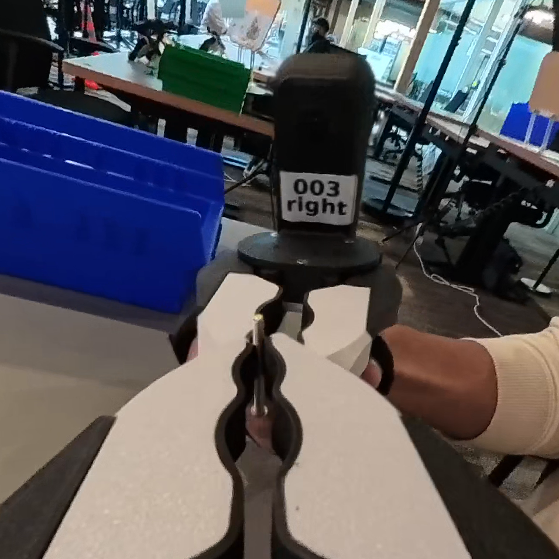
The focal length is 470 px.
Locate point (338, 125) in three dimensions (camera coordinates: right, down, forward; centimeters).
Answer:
(2.6, -6.6, 23.4)

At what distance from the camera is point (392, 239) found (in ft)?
11.488

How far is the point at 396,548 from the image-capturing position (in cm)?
6.3

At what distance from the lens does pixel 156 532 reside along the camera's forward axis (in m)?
0.064

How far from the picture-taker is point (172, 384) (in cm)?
10.1

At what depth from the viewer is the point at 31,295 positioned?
396mm

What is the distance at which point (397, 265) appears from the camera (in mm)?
2981

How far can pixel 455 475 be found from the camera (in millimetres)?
77

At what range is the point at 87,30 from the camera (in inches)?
192.19

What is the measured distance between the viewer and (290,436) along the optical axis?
0.092 m
